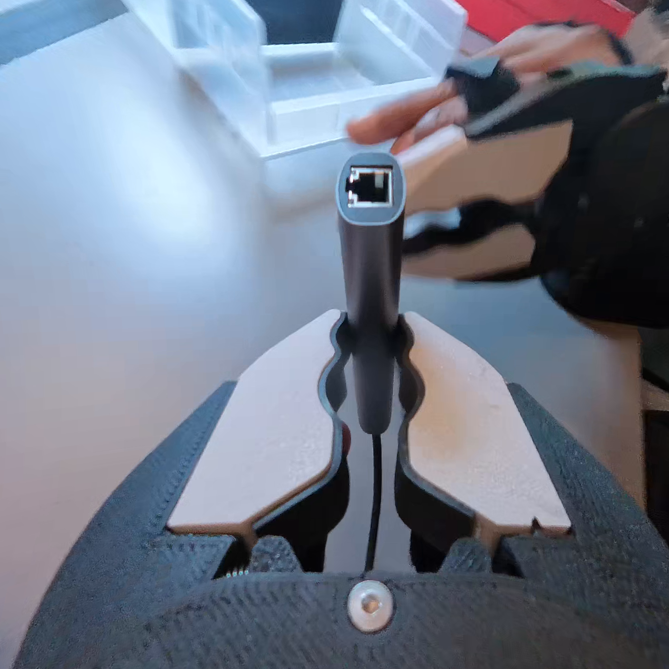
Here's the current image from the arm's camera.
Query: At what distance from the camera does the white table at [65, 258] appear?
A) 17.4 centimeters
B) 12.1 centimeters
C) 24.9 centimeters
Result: C)
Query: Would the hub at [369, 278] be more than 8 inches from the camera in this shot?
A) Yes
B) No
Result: B)
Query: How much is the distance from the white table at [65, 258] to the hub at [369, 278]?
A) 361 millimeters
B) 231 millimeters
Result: B)
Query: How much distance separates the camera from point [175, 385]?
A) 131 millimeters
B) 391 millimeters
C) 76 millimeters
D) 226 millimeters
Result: D)
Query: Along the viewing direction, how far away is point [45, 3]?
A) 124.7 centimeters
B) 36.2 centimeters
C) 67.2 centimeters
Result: B)
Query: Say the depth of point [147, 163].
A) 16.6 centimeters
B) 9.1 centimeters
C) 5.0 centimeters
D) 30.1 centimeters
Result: D)
